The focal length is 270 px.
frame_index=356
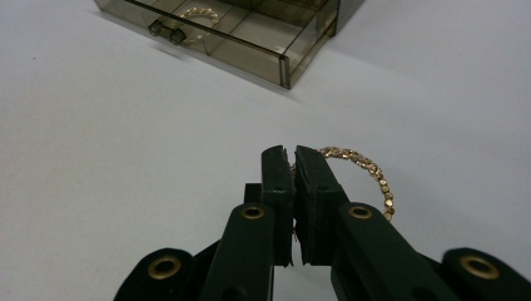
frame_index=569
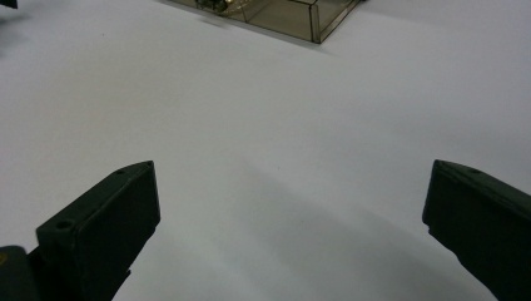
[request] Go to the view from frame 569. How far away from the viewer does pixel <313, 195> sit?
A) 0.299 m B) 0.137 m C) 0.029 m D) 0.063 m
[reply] B)
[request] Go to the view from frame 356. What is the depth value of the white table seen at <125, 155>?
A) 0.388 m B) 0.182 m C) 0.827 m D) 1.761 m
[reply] B)
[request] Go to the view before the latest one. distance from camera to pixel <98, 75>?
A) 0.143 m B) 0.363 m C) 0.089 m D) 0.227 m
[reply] D)
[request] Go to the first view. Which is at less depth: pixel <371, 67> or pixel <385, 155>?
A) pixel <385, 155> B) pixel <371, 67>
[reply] A)
